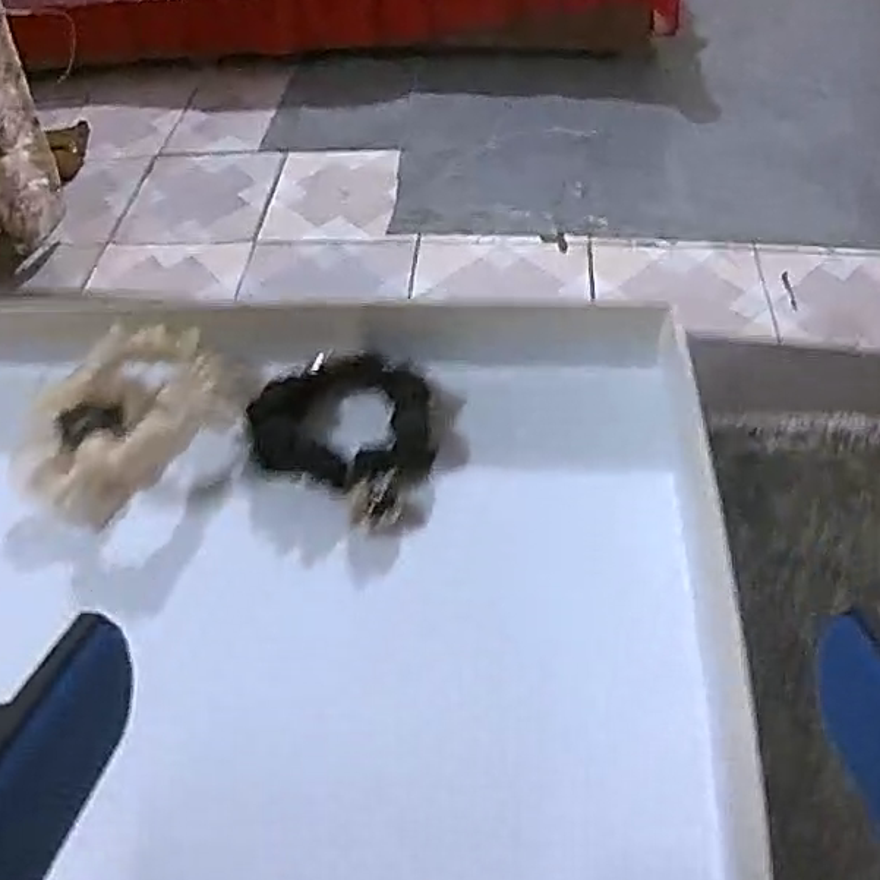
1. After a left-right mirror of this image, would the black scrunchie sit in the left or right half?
right
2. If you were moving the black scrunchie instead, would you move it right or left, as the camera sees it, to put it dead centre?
right
